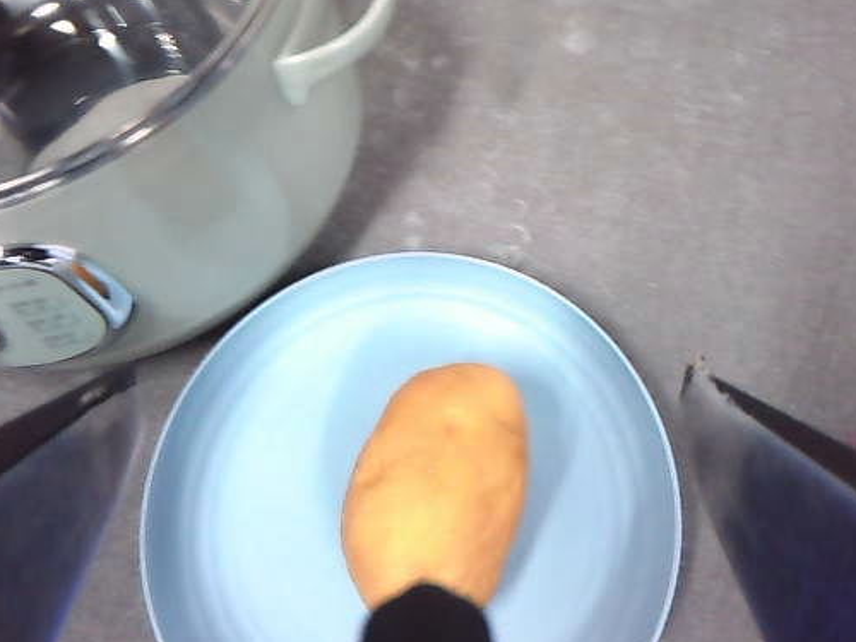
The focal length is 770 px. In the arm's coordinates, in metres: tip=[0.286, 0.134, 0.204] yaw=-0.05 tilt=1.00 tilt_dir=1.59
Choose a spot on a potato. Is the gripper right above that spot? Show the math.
Potato: pixel (439, 480)
Where the gripper would land: (454, 573)
Offset right in the picture ≈ -0.004 m
Offset up in the picture ≈ 0.026 m
Picture right, in the arm's axes = (cos(yaw), sin(yaw)) = (cos(-0.05), sin(-0.05)) = (0.999, -0.050)
Picture up, in the arm's axes = (-sin(yaw), cos(yaw)) = (0.050, 0.999)
Move = offset right · picture right + offset up · picture up = -0.004 · (0.999, -0.050) + 0.026 · (0.050, 0.999) = (-0.003, 0.026) m
Target = tip + move = (0.286, 0.134) + (-0.003, 0.026) = (0.283, 0.160) m
Length of the move = √((-0.003)² + 0.026²) = 0.026 m
Lined up (within 0.02 m)? 0.026 ≥ 0.02, so no
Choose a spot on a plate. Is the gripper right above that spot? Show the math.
Plate: pixel (262, 445)
Where the gripper would land: (454, 573)
Offset right in the picture ≈ -0.082 m
Offset up in the picture ≈ 0.061 m
Picture right, in the arm's axes = (cos(yaw), sin(yaw)) = (cos(-0.05), sin(-0.05)) = (0.999, -0.050)
Picture up, in the arm's axes = (-sin(yaw), cos(yaw)) = (0.050, 0.999)
Move = offset right · picture right + offset up · picture up = -0.082 · (0.999, -0.050) + 0.061 · (0.050, 0.999) = (-0.079, 0.065) m
Target = tip + move = (0.286, 0.134) + (-0.079, 0.065) = (0.207, 0.199) m
Length of the move = √((-0.079)² + 0.065²) = 0.102 m
Lined up (within 0.02 m)? 0.102 ≥ 0.02, so no
